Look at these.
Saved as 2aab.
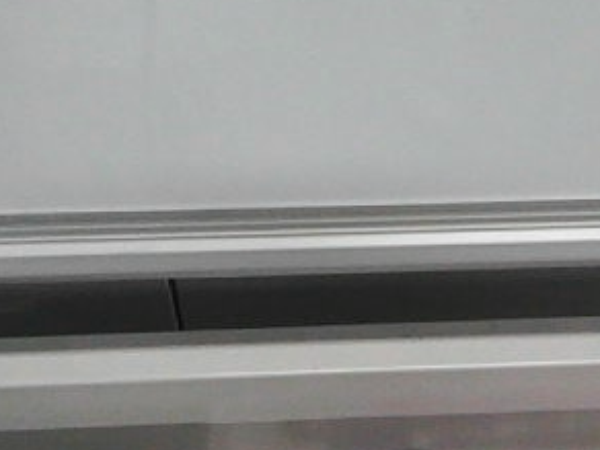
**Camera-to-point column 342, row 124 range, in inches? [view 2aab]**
Estimated at 9.3 inches.

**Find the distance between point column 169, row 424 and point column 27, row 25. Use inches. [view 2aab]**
4.8 inches or so.

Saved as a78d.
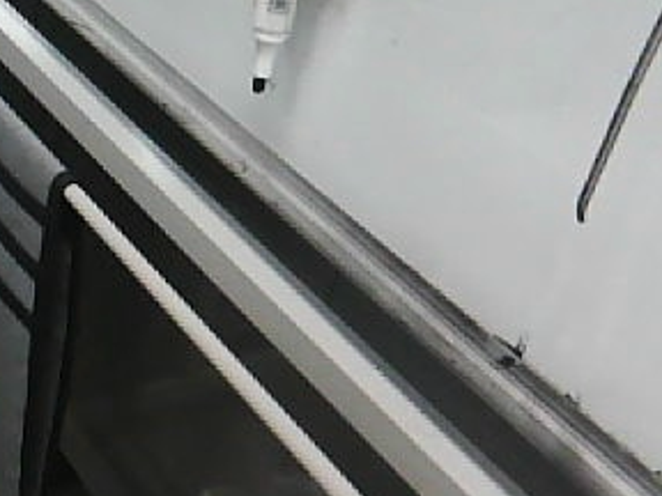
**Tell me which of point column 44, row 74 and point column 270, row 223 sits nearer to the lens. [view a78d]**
Going with point column 270, row 223.

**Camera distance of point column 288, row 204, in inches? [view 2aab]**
Around 9.9 inches.

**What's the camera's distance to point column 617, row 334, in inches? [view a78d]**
About 12.8 inches.

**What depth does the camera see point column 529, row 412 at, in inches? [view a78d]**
Somewhere near 13.9 inches.

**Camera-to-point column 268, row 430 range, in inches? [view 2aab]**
Roughly 12.1 inches.

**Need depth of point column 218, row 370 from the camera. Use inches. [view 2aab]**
11.1 inches.

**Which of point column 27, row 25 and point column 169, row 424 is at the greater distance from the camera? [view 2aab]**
Point column 169, row 424, by depth.

